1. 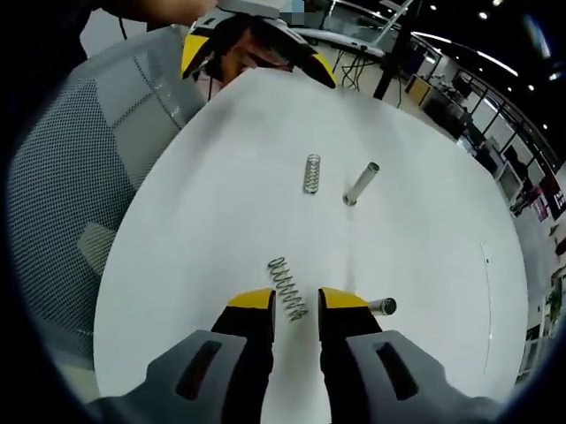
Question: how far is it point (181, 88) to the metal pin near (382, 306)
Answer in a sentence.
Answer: It's about 36.2 cm.

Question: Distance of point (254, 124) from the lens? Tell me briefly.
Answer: 24.9 cm.

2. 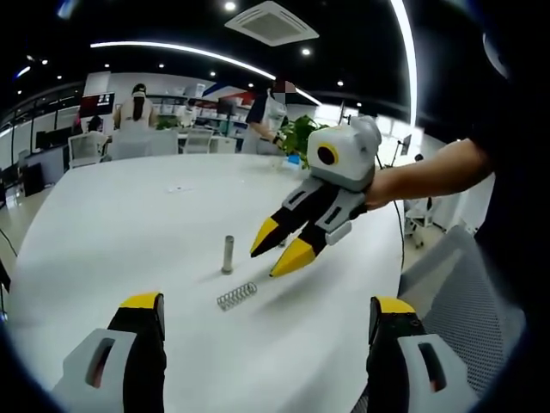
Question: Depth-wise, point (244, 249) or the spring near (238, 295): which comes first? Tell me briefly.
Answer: Going with the spring near (238, 295).

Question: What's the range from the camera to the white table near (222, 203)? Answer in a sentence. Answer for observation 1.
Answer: It's roughly 17.0 cm from the lens.

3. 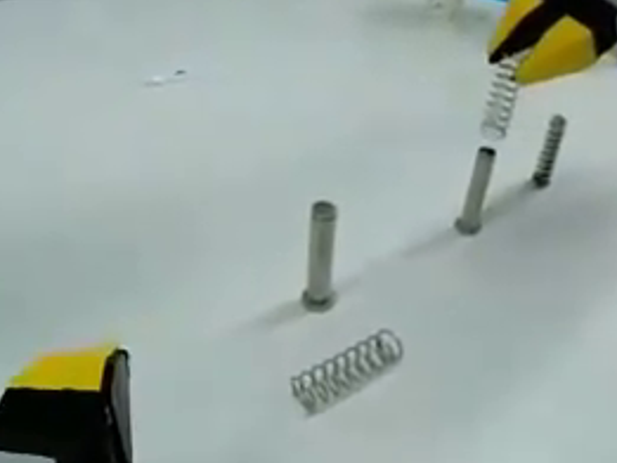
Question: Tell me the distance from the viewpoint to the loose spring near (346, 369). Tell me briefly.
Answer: 21.8 cm.

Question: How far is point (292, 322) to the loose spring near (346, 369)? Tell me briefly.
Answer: Straight line: 4.0 cm.

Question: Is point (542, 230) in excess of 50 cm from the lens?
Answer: No

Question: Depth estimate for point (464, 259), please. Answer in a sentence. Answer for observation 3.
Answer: That's 29.0 cm.

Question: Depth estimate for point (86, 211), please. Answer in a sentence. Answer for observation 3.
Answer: I'd estimate 30.4 cm.

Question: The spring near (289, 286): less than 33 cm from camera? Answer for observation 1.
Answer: Yes

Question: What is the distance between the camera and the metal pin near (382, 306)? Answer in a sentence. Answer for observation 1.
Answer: It's about 9.1 cm away.

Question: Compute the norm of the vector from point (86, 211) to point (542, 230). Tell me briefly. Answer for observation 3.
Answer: Around 30.3 cm.

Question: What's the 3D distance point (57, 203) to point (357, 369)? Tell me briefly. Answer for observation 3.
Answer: About 22.0 cm, straight-line.

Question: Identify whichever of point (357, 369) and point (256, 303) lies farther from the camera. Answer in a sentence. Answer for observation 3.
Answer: Point (256, 303) lies farther out.

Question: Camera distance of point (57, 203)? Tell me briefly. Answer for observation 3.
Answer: About 30.7 cm from the camera.

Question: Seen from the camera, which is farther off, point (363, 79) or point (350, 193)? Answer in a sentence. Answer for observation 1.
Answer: Point (363, 79) is deeper.

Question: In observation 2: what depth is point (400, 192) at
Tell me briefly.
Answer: 21.7 cm, roughly.

